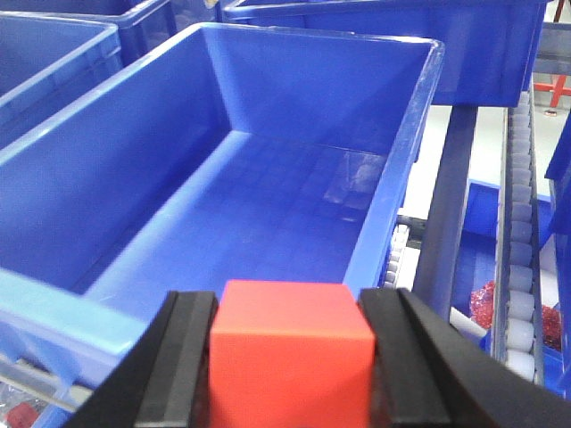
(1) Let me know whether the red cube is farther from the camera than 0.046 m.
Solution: yep
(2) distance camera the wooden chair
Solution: no wooden chair visible
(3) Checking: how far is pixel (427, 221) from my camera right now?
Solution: 0.531 m
